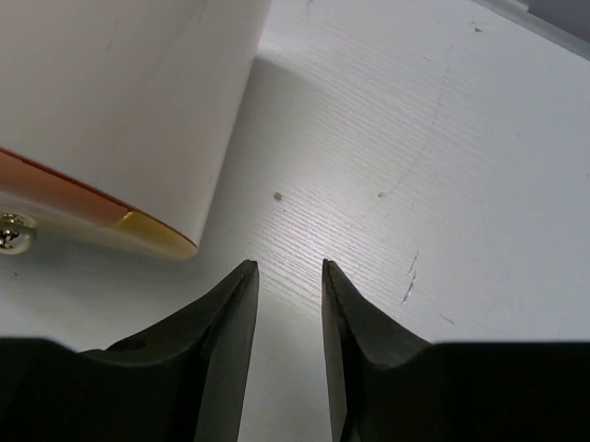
Input: At what distance from the camera does the surface at x=116, y=261 appear? No need to be exact.
Output: 0.29 m
Input: Give me the range from the camera to the surface at x=319, y=336. No need to be exact.
Output: 0.28 m
Input: Depth to the surface at x=326, y=69, please. No need to be exact.
Output: 0.32 m
Input: I need to know which is nearer the camera, the surface at x=351, y=341 or the surface at x=404, y=213.
Output: the surface at x=351, y=341
Input: Depth of the surface at x=440, y=265 from the viewer? No need to be exact.
Output: 0.28 m
Input: How far is the surface at x=335, y=200 from me, looking through this camera? No need to be exact.
Output: 0.29 m
